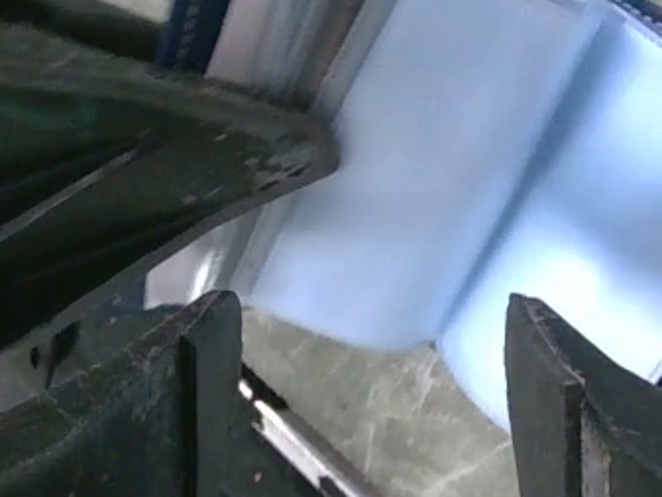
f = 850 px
[request] Given the spot at pixel (14, 374) and the spot at pixel (73, 14), return the one farther from the camera.
[reply] spot at pixel (14, 374)
[request] I want to know how far the spot at pixel (352, 24) is from the camera. (Unit: m) A rough figure will do. Just the number.
[reply] 0.15
[request] If I'm looking through this camera, how far away is the spot at pixel (26, 301), in m? A rough figure will do. Just the number.
[reply] 0.17
[request] Estimate depth: the spot at pixel (140, 222). (Unit: m) A rough figure will do. Just the number.
[reply] 0.17
[request] What's the camera depth reading for the spot at pixel (26, 118), in m? A rough figure will do. Just the number.
[reply] 0.15
[request] Quick sanity check: the spot at pixel (338, 34) more than 0.09 meters out from the camera? True or false?
[reply] True.
